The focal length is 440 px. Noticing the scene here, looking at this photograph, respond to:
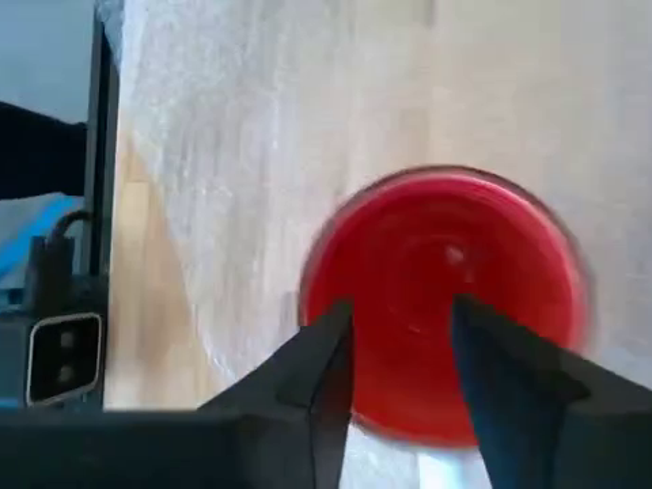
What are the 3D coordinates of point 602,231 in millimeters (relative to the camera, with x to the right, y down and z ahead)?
(144, -7, 217)

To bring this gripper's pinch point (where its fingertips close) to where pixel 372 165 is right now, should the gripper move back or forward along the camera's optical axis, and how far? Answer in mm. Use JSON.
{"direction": "forward", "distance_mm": 135}

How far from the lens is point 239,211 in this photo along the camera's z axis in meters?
0.258

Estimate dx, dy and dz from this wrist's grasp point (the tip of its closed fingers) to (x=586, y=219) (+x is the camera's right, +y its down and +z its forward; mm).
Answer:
(116, -32, 111)

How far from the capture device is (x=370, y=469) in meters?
0.237

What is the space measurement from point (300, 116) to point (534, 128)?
12.8 cm

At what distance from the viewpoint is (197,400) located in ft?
0.848

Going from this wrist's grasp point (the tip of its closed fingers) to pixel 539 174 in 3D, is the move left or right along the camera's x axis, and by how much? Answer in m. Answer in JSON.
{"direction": "right", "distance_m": 0.094}

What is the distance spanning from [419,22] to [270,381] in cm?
23.4

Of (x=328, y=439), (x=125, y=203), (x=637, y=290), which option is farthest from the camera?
(x=125, y=203)

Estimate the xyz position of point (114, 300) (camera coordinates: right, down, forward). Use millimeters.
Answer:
(-124, 33, 271)

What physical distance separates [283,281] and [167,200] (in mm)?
85

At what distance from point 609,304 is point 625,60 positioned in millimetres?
128

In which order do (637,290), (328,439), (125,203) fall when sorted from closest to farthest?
(328,439), (637,290), (125,203)

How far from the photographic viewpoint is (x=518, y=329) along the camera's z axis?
0.082m

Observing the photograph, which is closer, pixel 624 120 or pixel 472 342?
pixel 472 342

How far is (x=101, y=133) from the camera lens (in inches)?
10.97

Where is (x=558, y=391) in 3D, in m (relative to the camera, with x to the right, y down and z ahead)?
(0.033, 0.021, 0.059)

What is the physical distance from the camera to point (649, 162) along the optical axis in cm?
21.3

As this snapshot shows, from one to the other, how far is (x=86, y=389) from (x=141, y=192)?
0.114 metres

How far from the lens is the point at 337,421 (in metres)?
0.087

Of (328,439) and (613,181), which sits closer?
(328,439)

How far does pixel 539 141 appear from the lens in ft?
0.738

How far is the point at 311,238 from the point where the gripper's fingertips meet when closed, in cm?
14.5

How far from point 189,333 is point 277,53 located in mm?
169

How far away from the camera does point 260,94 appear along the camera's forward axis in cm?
25.8
